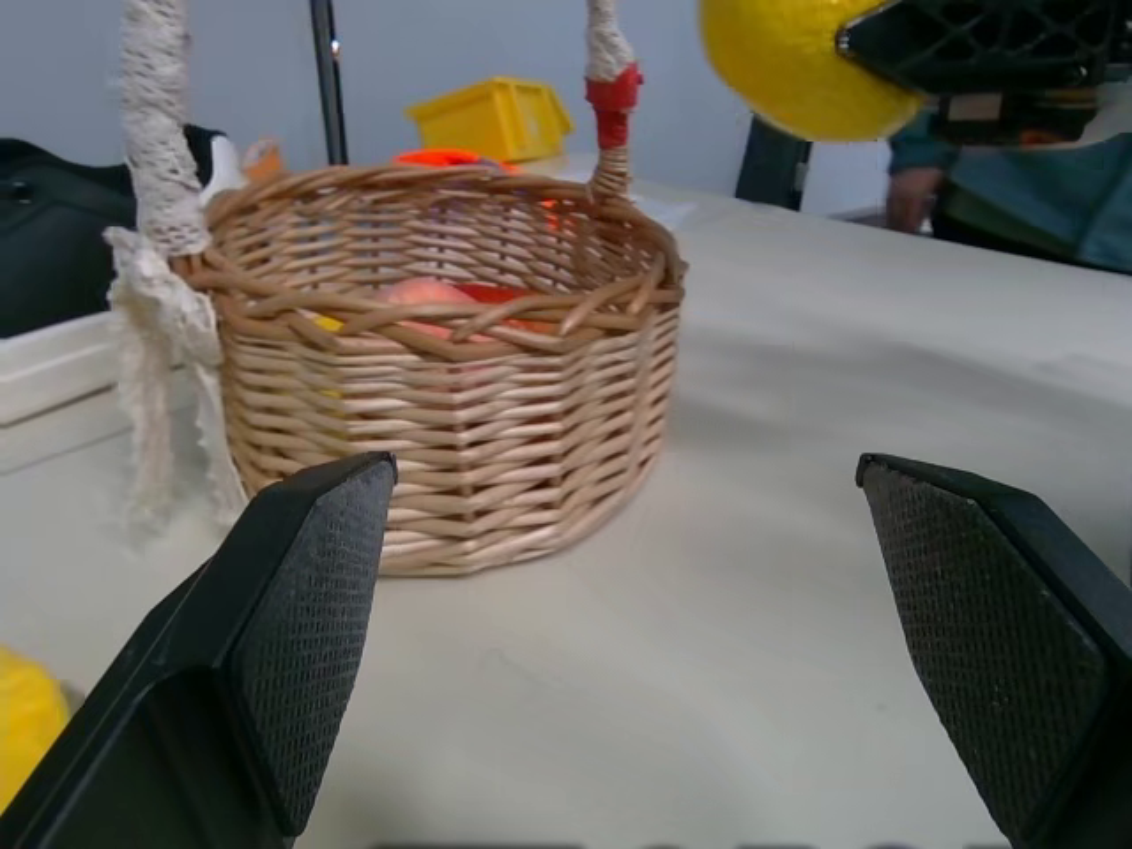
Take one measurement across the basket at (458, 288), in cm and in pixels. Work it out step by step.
Actual size ≈ 18.9 cm
Opposite edges: (112, 288), (681, 288)
Size in pixels = 681 - 112 = 569 px
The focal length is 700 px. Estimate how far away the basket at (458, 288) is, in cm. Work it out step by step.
Distance = focal length × actual size / size in pixels = 700 × 18.9 / 569 = 23.3 cm
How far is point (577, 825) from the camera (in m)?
0.171
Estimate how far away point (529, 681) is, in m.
0.208
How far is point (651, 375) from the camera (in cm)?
26.4
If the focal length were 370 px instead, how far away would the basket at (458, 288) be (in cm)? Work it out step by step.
Distance = focal length × actual size / size in pixels = 370 × 18.9 / 569 = 12.3 cm
